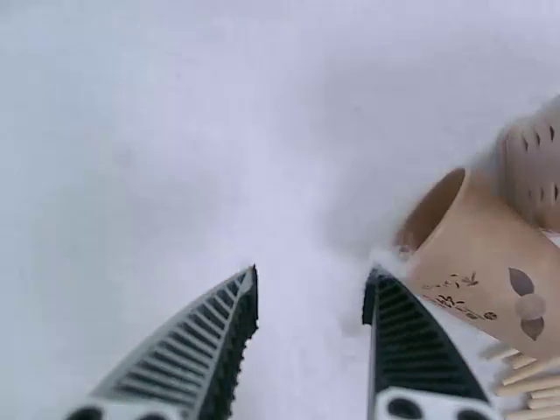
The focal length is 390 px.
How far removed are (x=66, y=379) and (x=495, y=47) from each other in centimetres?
37.8

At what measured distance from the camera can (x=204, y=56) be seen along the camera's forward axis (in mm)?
292

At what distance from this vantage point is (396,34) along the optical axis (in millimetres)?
260

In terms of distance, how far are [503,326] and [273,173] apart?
16.1 centimetres

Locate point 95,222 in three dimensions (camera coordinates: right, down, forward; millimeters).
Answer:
(-141, 9, 305)

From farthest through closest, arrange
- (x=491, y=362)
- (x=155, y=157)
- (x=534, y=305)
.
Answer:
(x=155, y=157) → (x=491, y=362) → (x=534, y=305)

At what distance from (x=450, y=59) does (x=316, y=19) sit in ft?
0.305

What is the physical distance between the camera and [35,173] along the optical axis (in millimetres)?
321

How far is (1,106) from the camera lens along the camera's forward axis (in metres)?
0.335

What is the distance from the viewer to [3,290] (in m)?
0.322

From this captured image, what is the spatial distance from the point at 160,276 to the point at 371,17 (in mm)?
232

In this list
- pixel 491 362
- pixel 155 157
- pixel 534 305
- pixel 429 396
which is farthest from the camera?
pixel 155 157

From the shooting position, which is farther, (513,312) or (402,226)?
(402,226)

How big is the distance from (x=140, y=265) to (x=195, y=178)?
0.077m

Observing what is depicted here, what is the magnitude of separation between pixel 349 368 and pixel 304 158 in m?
0.140

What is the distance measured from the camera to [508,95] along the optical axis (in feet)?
0.788

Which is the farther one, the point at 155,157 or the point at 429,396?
the point at 155,157

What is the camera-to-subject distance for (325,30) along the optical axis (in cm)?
27.1

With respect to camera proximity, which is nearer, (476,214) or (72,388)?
(476,214)

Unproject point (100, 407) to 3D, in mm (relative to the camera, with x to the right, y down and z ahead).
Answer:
(-34, 37, 74)

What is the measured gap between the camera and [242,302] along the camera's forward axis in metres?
0.114

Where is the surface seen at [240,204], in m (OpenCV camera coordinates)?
(-0.028, -0.005, 0.277)

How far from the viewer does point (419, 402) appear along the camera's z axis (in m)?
0.076
